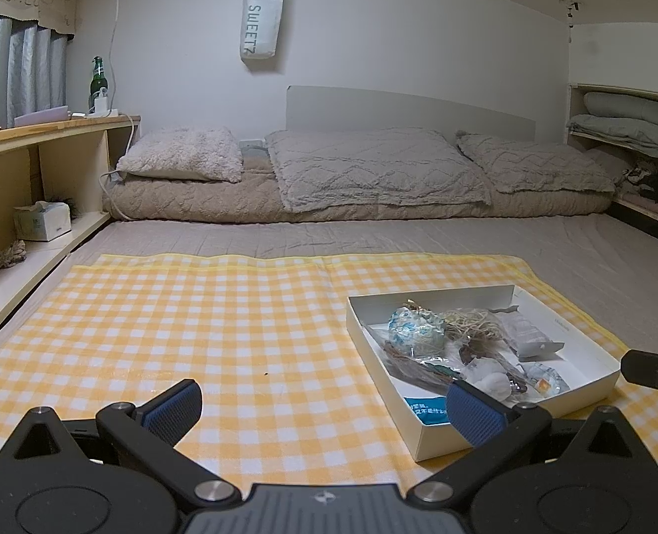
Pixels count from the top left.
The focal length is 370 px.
| the pale blue patterned pouch near x=415, y=332 distance to camera (meters) | 0.486 |
| closer to camera (the green bottle near x=97, y=78 vs the tissue box near x=43, y=221) | tissue box |
| the shallow white box near x=429, y=294 observed depth (meters) | 0.570 |
| the yellow checked cloth near x=226, y=322 camera depth (meters) | 0.548 |
| spatial distance the green bottle near x=97, y=78 to the shallow white box near x=429, y=294 (meters) | 1.337 |
| depth of point x=45, y=356 (meters) | 0.382 |
